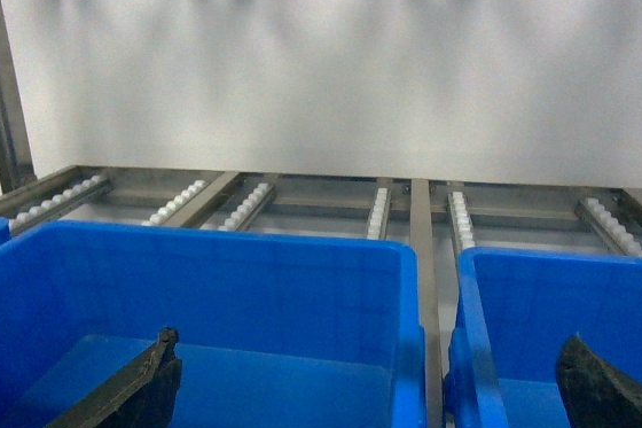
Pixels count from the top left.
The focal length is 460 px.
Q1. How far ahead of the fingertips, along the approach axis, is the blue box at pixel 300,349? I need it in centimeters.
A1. 33.2

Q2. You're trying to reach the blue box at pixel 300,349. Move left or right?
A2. left

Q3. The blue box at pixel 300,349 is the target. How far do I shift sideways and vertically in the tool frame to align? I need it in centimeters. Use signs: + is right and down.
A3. -4.3, 29.6

